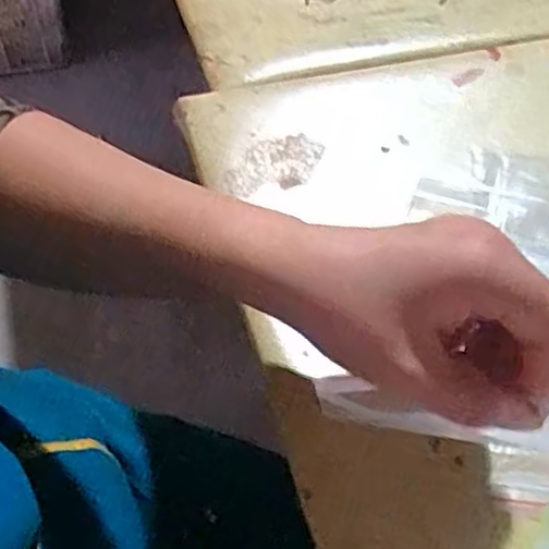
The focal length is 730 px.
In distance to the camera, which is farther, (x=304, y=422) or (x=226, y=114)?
(x=226, y=114)

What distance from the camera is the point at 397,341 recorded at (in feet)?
0.939

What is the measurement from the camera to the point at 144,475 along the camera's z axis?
53.1 centimetres

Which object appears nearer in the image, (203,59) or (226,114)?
(226,114)

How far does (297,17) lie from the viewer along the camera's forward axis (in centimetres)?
57.4

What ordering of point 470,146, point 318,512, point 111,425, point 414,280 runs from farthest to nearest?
point 111,425
point 470,146
point 318,512
point 414,280

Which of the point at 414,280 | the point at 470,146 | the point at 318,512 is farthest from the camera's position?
the point at 470,146

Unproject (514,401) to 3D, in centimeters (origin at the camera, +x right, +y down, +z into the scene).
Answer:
(9.6, 5.0, 29.6)

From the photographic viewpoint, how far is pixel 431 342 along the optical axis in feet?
0.935

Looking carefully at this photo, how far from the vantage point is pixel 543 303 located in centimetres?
28.6

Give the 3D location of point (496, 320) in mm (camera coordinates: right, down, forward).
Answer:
(85, 18, 285)

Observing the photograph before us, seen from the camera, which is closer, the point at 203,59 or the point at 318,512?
the point at 318,512

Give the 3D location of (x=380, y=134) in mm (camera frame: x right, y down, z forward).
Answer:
(71, -94, 490)

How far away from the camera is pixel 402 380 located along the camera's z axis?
11.49 inches

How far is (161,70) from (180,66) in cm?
6.4

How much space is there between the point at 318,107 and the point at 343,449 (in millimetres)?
244

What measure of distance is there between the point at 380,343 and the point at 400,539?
10.7 cm

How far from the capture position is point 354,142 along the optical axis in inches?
19.19

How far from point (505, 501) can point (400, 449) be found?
53 mm

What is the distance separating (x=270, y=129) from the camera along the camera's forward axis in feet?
1.601

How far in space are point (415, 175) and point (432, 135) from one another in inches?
1.38

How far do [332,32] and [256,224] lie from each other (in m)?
0.298

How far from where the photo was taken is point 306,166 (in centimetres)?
47.0
